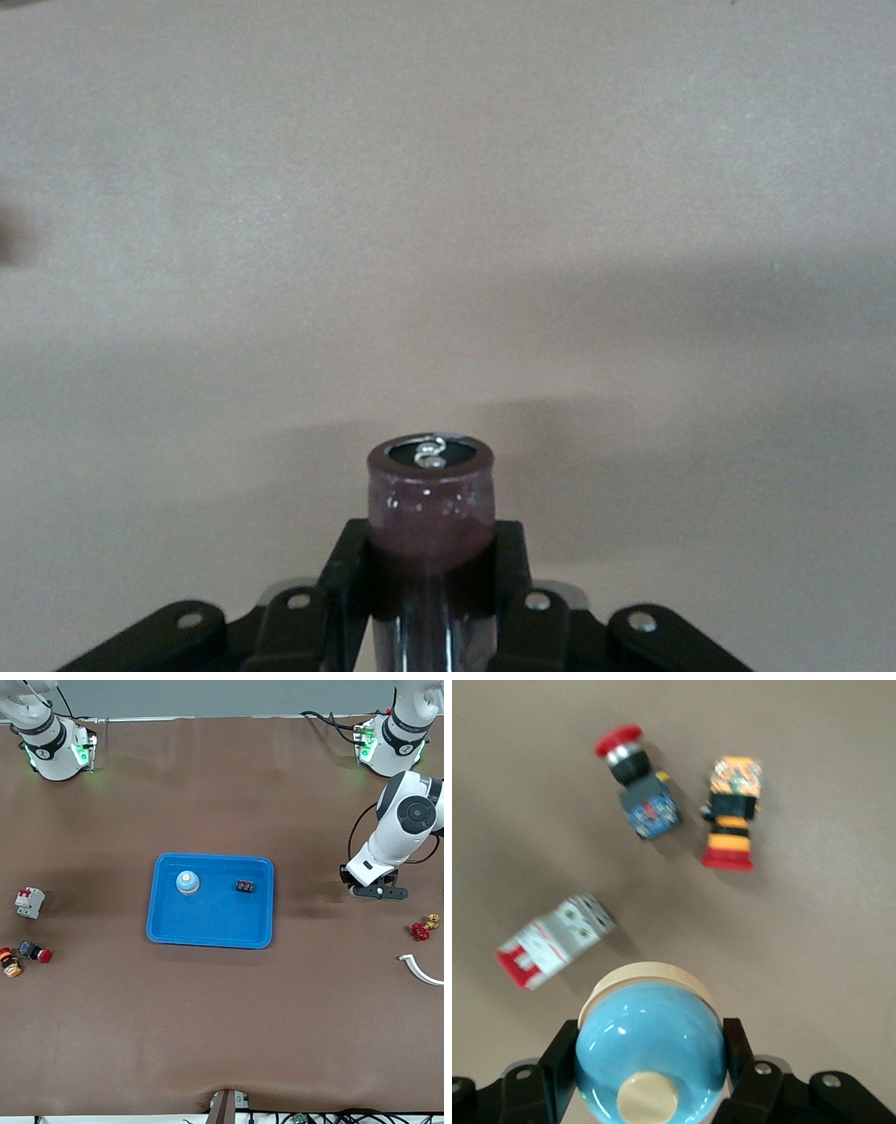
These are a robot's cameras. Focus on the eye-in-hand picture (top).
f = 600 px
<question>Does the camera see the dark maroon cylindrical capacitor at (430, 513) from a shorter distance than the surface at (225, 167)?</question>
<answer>Yes</answer>
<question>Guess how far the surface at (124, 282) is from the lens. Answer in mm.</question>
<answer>216 millimeters</answer>
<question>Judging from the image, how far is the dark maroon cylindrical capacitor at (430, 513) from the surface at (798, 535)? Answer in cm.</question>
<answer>16.5 centimeters</answer>
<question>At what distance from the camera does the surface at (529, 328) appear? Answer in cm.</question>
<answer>21.3 centimeters</answer>
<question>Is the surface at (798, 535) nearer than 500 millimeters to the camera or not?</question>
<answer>Yes</answer>
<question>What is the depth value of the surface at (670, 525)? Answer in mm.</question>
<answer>222 millimeters</answer>
